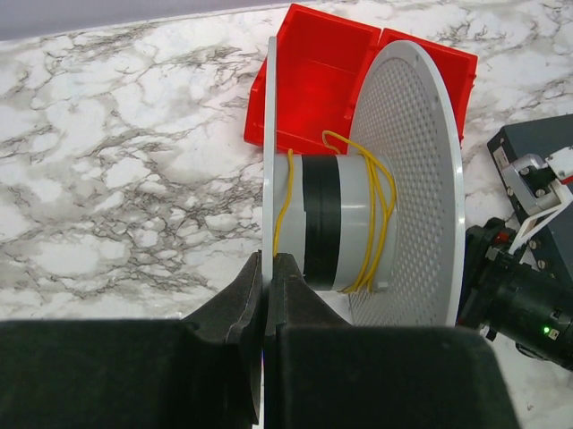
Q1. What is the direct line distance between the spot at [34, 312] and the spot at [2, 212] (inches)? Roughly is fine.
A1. approximately 6 in

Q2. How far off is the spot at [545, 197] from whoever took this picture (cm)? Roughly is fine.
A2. approximately 24 cm

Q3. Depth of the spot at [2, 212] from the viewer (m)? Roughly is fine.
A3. approximately 0.44 m

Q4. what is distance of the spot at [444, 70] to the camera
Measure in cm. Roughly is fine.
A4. approximately 44 cm

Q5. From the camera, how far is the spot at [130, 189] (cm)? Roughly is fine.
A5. approximately 45 cm

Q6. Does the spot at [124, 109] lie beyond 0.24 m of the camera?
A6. yes

